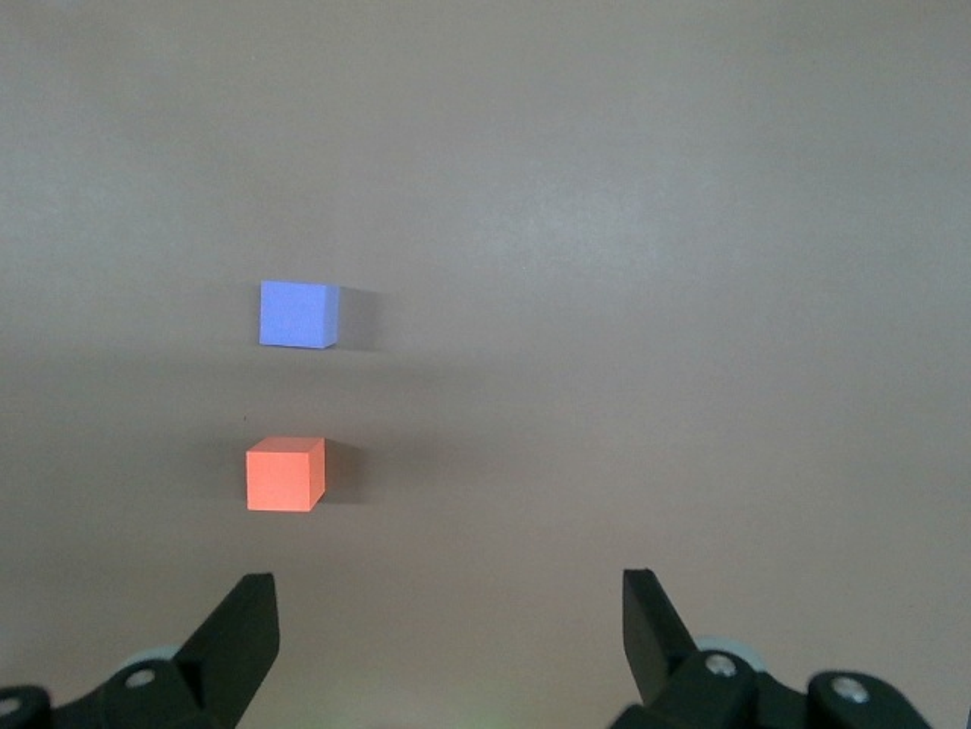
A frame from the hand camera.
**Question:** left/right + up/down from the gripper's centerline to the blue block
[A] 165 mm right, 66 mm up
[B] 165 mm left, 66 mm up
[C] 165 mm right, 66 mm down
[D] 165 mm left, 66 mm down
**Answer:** [B] 165 mm left, 66 mm up

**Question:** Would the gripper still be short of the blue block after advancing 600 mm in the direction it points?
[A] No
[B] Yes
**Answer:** [A] No

